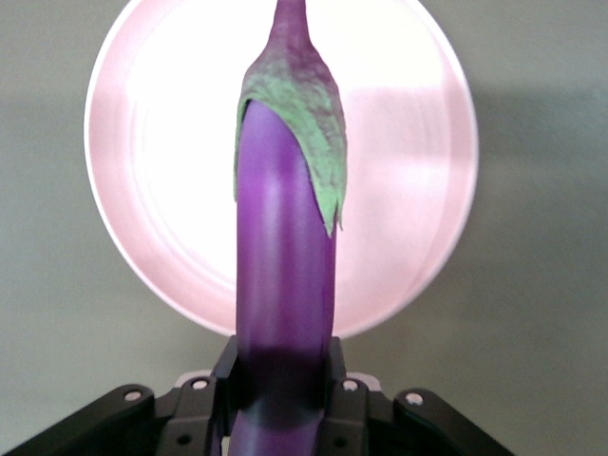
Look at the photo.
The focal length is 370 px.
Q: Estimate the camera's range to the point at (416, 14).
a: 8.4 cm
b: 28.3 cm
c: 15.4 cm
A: c
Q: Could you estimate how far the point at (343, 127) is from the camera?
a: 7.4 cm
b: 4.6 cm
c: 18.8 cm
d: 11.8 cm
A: d
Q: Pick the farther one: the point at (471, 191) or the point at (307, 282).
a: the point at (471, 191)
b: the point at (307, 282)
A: a
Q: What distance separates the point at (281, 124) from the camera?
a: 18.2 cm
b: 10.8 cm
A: b
